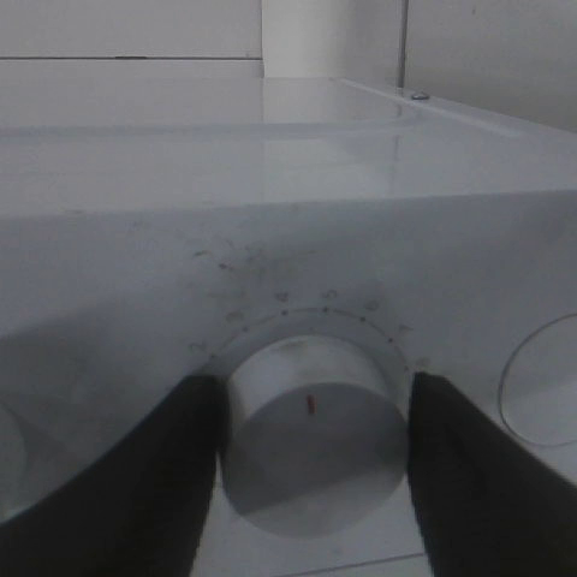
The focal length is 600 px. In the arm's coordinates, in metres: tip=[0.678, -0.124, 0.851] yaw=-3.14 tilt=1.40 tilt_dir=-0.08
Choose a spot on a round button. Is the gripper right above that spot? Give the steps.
Round button: pixel (566, 379)
Spot straight below the gripper: (308, 420)
Offset right in the image ~ -0.008 m (measured parallel to the ground, though from here the point appears right of the landing spot)
Offset up in the image ~ 0.000 m
Image right, in the arm's axes = (cos(yaw), sin(yaw)) = (cos(-3.14), sin(-3.14)) = (-1.000, -0.002)
Image up, in the arm's axes = (-sin(yaw), cos(yaw)) = (0.002, -1.000)
Move = offset right * image right + offset up * image up = -0.008 * (-1.000, -0.002) + 0.000 * (0.002, -1.000) = (0.008, 0.000) m
Target = tip + move = (0.678, -0.124) + (0.008, 0.000) = (0.686, -0.124) m
Length of the move = sqrt(0.008**2 + 0.000**2) = 0.008 m
Lined up (within 0.02 m)? 0.008 < 0.02, so yes
